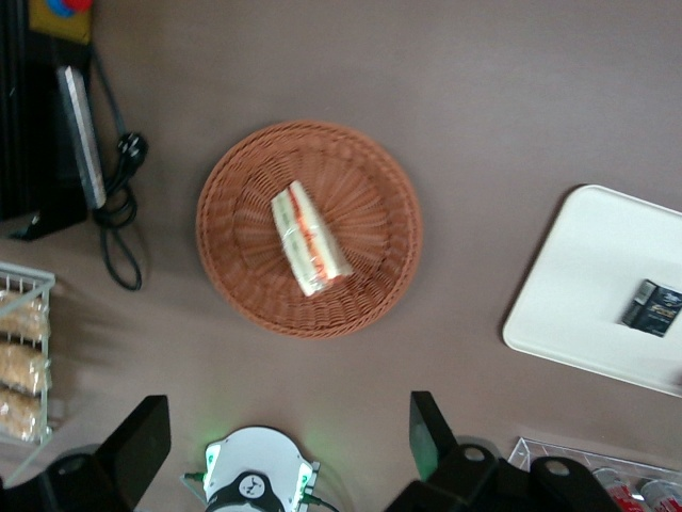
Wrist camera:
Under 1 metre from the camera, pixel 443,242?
Yes
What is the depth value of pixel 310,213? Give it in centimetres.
50.8 centimetres
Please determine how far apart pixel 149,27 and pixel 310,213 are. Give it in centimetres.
30.6 centimetres
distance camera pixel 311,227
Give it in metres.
0.501 metres
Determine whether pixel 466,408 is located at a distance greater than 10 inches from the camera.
Yes
